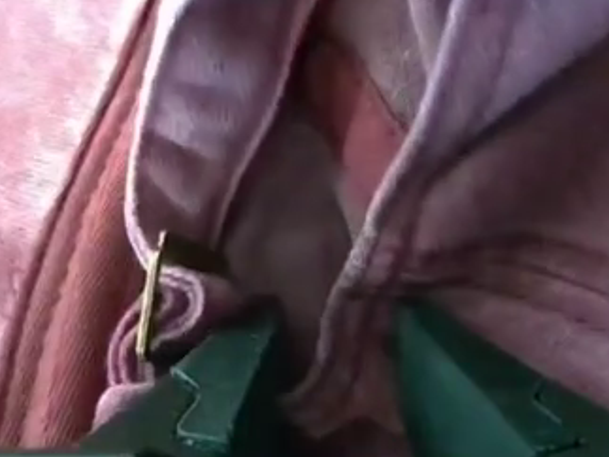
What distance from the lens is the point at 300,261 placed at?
101 millimetres

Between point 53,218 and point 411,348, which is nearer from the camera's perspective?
point 411,348

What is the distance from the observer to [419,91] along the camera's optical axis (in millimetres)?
94

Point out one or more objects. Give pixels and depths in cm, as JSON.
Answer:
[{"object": "small brass buckle", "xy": [153, 295], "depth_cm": 9.0}]

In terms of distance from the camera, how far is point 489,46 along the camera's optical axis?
3.46 inches

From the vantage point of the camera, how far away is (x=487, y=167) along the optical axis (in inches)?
3.74

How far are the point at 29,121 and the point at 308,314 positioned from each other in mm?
68

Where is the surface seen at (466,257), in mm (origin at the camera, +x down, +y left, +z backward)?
(5, -26, -97)

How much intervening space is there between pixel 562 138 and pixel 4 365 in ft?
0.35

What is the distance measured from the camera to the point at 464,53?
0.286 ft

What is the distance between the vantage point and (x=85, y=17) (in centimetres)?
11.7

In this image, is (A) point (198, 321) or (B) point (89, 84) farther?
(B) point (89, 84)

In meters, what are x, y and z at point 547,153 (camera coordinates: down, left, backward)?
(-0.012, -0.038, -0.096)

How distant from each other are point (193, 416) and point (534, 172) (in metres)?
0.06

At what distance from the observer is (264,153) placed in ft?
0.34

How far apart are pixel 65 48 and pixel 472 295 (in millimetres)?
89

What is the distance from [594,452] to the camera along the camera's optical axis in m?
0.06
